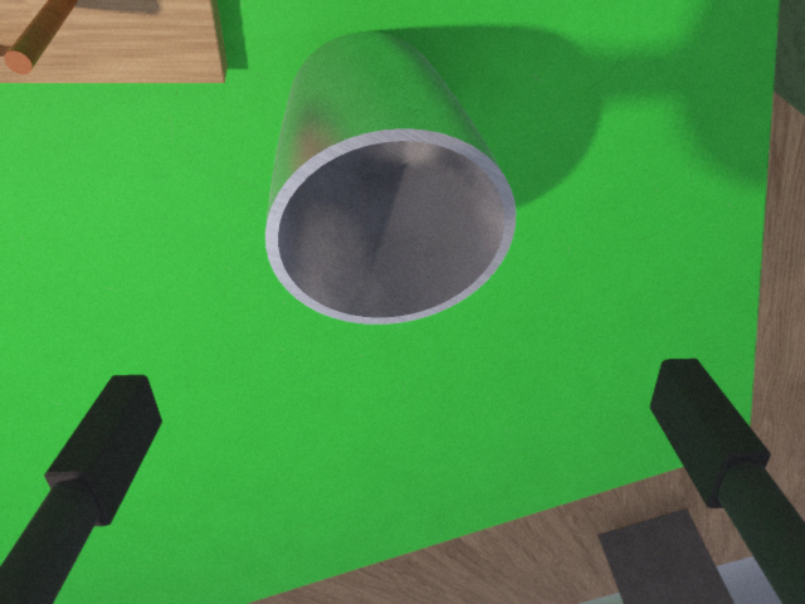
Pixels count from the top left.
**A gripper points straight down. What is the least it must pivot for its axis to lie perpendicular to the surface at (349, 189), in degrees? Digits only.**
83

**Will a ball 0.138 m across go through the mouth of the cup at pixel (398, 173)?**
nope

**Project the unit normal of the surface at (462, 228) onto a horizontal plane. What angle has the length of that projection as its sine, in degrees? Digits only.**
86

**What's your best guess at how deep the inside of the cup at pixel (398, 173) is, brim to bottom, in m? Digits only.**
0.077

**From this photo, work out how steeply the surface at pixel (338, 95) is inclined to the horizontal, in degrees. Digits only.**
85

